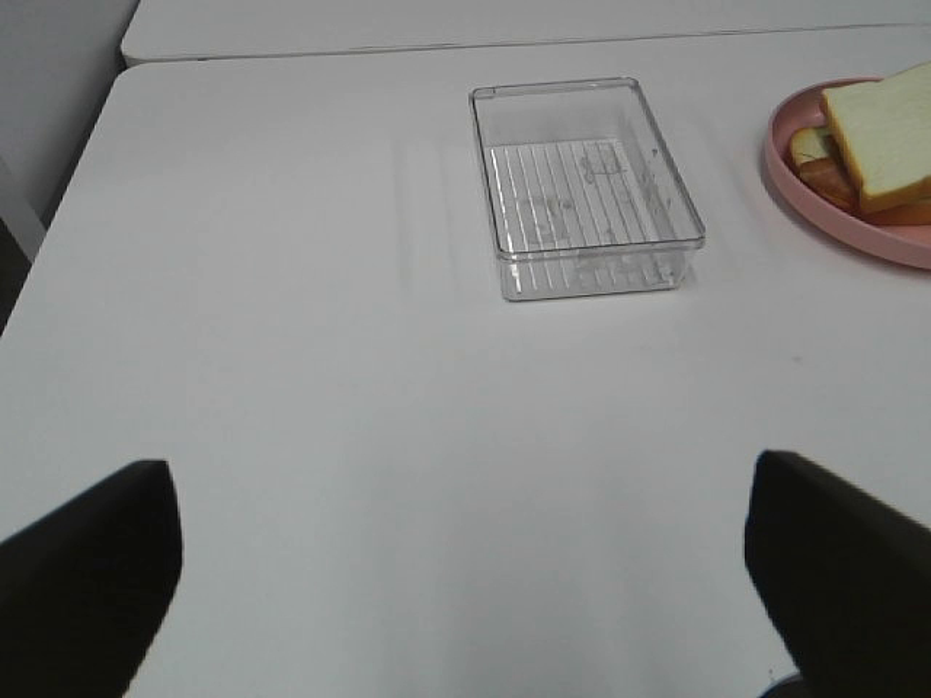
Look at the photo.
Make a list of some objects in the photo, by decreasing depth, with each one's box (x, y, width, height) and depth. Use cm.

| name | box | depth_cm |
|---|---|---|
| clear plastic container | [470, 79, 234, 222] | 55.1 |
| bread slice | [788, 127, 143, 98] | 53.5 |
| bread slice | [822, 63, 109, 151] | 51.5 |
| pink plate | [764, 79, 167, 190] | 46.9 |

